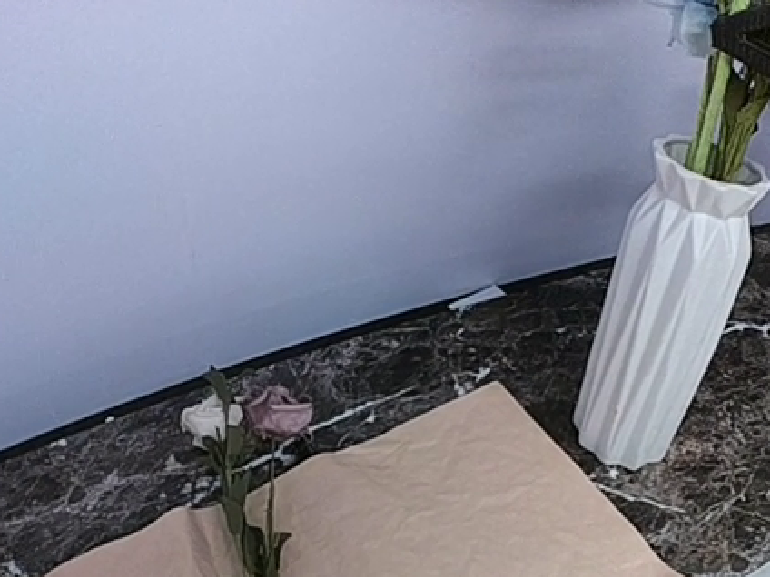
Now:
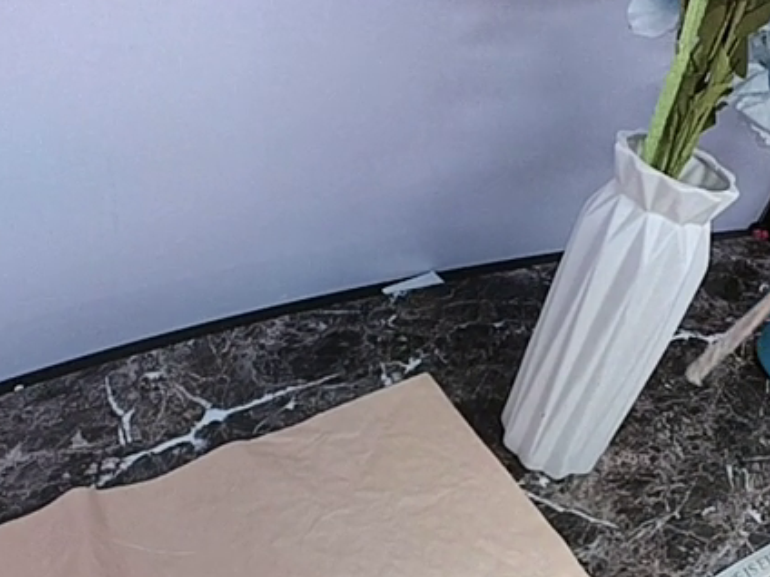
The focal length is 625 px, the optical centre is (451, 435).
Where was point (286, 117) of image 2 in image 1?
[343, 151]
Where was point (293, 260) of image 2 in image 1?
[361, 284]
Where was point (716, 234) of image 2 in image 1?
[762, 226]
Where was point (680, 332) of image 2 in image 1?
[733, 324]
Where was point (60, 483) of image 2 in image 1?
[157, 503]
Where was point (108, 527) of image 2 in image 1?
[206, 541]
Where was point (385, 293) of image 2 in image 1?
[452, 308]
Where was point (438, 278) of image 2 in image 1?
[500, 291]
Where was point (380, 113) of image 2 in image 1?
[430, 140]
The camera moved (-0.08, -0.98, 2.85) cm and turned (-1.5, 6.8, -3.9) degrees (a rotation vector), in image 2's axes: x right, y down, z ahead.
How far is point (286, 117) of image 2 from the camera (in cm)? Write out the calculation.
Same point in image 1: (343, 151)
Lens distortion: too large to triangulate
Depth by eye ≈ 40.1 cm
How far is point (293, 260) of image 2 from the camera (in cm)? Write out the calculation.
Same point in image 1: (361, 284)
Lens distortion: too large to triangulate
Depth by eye ≈ 50.7 cm
